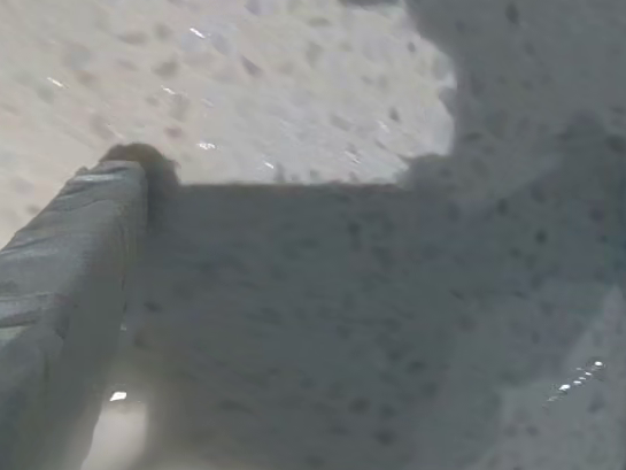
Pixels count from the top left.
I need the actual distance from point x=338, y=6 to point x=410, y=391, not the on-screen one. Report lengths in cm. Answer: Around 7 centimeters, point to point.
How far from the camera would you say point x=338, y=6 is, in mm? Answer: It's 134 millimeters away.
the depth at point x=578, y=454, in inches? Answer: Roughly 6 inches.
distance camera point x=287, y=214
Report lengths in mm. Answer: Close to 137 millimeters.
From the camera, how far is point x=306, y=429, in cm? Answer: That's 14 centimeters.
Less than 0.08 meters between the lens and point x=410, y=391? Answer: No
